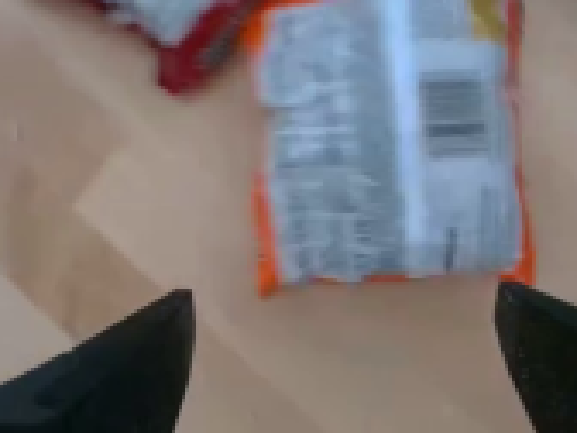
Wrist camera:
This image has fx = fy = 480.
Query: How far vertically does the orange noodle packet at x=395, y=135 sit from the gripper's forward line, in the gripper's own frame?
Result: 26 millimeters up.
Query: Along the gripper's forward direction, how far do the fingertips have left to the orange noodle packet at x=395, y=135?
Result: 80 millimeters.
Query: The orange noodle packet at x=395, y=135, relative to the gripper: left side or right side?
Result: Right.
